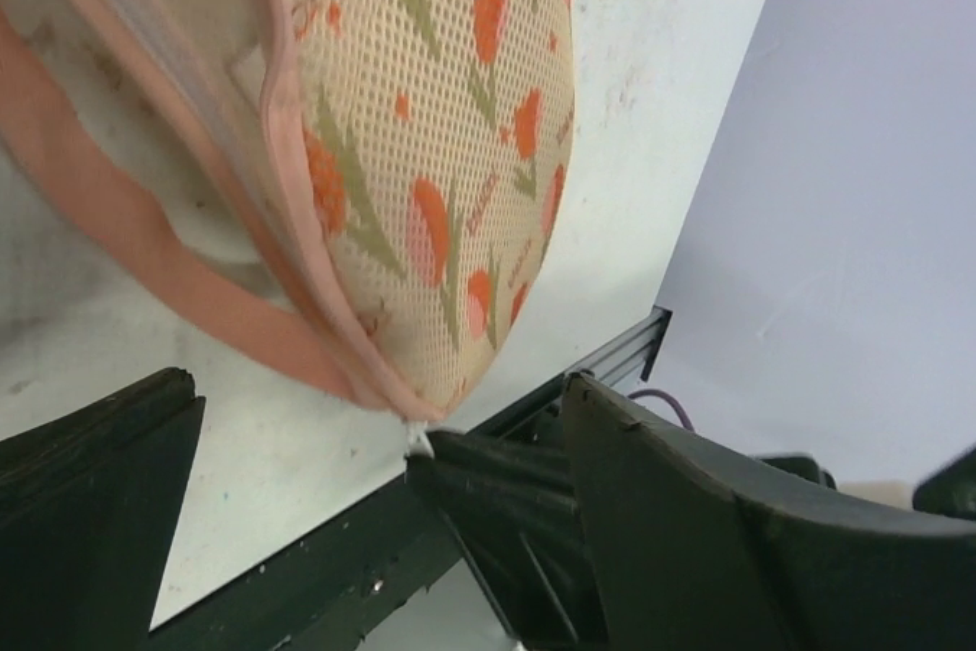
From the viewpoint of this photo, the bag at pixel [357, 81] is 0.132 m away.
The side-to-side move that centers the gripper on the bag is 0.004 m to the left.
